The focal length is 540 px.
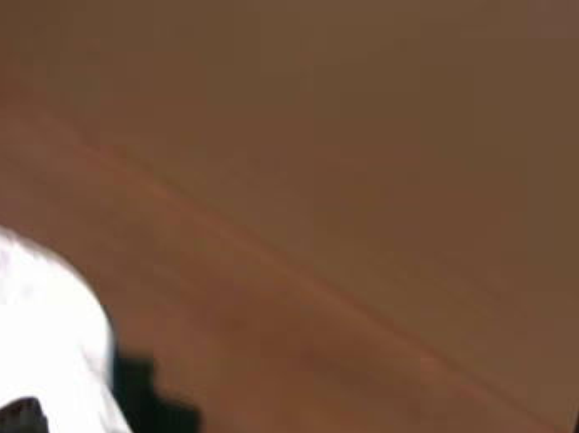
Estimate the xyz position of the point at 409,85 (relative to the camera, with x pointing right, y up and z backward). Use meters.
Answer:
(0.097, 0.105, -0.435)

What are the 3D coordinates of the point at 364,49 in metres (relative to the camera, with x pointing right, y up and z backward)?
(0.059, 0.131, -0.426)

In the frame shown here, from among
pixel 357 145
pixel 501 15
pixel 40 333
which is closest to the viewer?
pixel 40 333

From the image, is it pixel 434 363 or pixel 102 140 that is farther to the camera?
pixel 434 363

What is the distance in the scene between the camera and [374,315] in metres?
0.59

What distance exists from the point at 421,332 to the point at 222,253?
0.24 metres

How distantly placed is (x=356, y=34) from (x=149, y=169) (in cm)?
24.3

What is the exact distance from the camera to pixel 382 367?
55.8 centimetres

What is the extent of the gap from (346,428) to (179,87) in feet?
1.12

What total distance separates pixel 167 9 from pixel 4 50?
0.17 m

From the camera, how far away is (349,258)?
555mm

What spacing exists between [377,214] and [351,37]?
168 millimetres

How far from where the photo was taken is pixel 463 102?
433 mm

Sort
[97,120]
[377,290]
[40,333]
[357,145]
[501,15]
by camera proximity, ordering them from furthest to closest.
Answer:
[377,290], [97,120], [357,145], [501,15], [40,333]

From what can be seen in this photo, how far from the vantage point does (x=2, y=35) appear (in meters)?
0.49

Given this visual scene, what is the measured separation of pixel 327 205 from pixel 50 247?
0.800ft

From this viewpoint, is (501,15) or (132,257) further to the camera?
(132,257)

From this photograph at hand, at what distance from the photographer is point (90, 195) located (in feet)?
1.62

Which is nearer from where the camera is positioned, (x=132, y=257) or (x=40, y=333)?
(x=40, y=333)

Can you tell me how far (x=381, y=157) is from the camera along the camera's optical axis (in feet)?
1.56

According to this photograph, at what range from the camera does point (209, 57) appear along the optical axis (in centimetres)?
45.9

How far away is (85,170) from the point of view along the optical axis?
510 millimetres

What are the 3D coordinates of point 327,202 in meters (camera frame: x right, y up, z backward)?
(0.037, 0.013, -0.519)
